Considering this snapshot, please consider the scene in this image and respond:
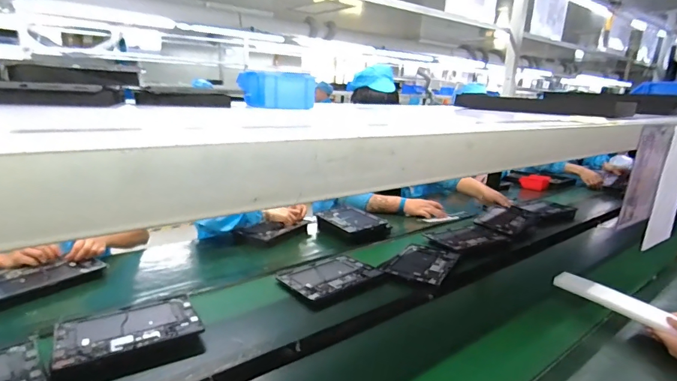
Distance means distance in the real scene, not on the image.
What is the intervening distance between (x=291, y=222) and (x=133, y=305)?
2.051 ft

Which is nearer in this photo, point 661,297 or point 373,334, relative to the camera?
point 373,334

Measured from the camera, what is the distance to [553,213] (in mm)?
1688

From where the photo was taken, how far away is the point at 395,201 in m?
1.719

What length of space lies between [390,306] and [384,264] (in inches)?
9.19

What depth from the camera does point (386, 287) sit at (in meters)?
1.034

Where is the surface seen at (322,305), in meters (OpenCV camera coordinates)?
(-0.037, 0.272, 0.944)

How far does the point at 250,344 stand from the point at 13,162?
69.4 cm

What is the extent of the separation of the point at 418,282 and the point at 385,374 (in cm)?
39.7

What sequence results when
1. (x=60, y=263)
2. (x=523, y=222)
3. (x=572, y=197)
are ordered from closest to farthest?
1. (x=60, y=263)
2. (x=523, y=222)
3. (x=572, y=197)

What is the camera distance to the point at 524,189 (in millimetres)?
2173

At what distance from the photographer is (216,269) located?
1154mm

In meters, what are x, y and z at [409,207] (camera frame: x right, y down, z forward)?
(0.301, 0.072, 1.702)

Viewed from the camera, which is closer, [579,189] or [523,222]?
[523,222]

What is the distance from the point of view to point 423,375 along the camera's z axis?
709mm

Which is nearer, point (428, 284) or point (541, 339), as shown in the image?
point (541, 339)

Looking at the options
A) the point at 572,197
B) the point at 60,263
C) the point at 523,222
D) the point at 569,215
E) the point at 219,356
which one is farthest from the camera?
the point at 572,197

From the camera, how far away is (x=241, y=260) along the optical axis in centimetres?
121.5

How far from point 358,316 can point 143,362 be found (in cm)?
44.4

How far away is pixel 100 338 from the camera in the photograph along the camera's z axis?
0.759 m

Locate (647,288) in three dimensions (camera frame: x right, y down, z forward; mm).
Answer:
(870, 276, 1134)

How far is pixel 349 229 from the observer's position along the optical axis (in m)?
1.363

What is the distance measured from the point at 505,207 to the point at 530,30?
29.37 inches
